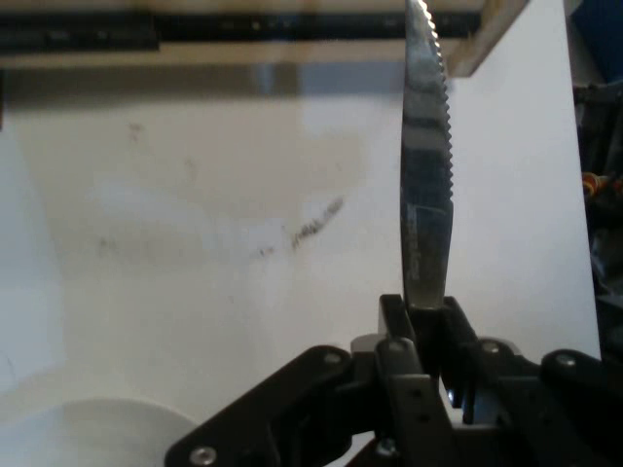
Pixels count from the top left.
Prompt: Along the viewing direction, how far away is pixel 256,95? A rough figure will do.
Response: 40 cm.

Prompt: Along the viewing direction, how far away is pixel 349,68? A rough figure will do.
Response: 41 cm.

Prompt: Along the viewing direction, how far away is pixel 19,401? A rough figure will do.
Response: 33 cm.

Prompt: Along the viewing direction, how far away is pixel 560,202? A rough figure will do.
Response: 41 cm.

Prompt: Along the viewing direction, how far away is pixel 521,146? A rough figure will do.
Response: 42 cm.

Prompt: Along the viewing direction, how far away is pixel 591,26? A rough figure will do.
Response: 115 cm.

